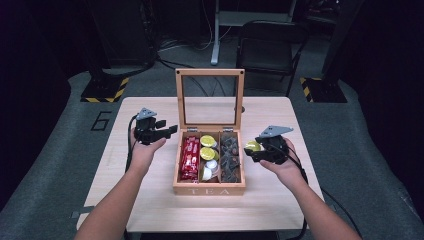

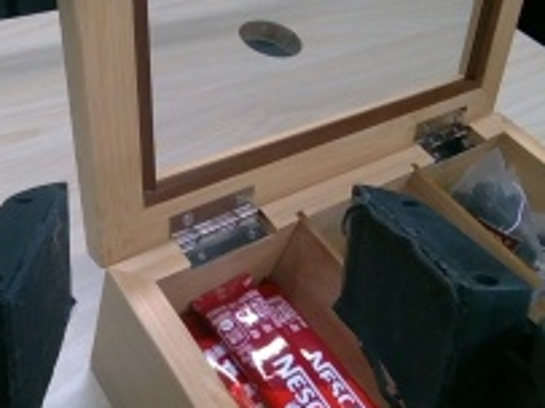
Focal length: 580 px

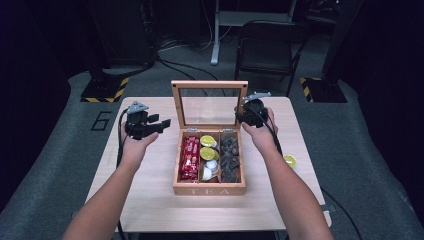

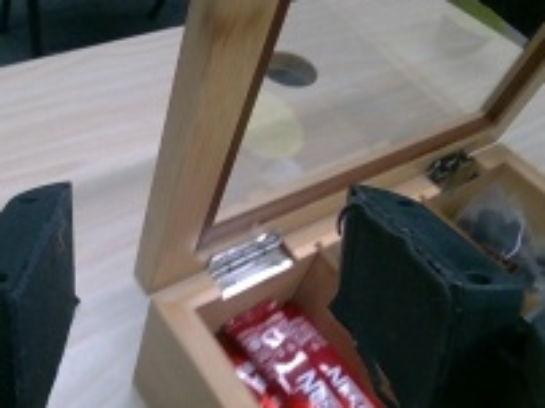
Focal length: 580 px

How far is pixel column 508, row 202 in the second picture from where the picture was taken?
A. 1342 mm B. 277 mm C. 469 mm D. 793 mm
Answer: B
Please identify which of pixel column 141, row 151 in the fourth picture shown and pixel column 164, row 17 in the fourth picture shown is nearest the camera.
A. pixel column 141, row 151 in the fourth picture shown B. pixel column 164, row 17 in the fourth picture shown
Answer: A
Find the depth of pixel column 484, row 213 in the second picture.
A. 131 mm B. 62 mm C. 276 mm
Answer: C
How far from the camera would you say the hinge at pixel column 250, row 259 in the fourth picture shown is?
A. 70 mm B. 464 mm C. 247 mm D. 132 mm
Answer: C
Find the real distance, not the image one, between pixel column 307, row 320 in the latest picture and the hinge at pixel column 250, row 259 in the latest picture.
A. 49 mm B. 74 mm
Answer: A
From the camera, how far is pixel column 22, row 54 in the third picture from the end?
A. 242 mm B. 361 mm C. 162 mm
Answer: B
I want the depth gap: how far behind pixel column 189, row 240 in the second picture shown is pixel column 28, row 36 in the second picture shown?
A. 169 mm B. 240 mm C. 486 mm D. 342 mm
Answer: A
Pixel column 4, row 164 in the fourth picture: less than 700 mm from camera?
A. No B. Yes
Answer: B
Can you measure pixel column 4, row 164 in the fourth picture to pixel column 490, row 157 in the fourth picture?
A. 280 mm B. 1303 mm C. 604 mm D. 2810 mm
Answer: A
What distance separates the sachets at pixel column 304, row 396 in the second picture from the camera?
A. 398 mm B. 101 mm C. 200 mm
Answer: C
